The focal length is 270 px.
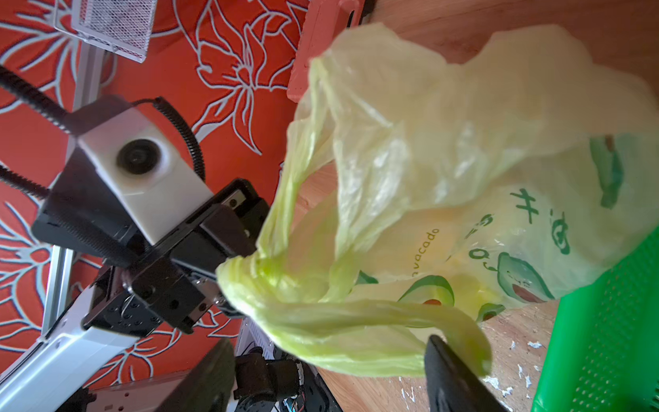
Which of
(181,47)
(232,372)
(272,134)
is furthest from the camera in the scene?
(272,134)

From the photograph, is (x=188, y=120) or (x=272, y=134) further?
(x=272, y=134)

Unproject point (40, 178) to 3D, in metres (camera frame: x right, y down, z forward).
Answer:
(-0.539, -0.047, 0.496)

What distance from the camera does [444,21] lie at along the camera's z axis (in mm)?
399

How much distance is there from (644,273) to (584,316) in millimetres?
77

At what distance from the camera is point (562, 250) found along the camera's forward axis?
0.13 meters

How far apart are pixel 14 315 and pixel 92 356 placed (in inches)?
18.86

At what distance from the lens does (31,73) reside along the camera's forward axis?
449 mm

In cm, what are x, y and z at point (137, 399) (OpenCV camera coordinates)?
(-26.3, 24.7, 37.1)

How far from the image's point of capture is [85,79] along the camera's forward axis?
1.554 ft

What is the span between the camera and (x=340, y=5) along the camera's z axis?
0.53 meters

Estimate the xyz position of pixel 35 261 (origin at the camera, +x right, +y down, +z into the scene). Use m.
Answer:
(-0.579, 0.101, 0.526)

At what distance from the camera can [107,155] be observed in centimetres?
14.9

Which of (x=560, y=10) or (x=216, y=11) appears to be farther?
(x=216, y=11)

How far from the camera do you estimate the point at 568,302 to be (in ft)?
0.60

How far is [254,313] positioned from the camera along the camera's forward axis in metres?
0.11

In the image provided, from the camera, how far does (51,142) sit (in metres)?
0.49

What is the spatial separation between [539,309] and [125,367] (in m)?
0.89

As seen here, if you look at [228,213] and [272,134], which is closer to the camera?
[228,213]

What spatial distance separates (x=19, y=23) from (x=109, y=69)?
0.12 metres

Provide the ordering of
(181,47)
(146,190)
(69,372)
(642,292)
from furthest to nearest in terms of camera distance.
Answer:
1. (181,47)
2. (69,372)
3. (642,292)
4. (146,190)

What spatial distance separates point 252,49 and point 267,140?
20.5 cm
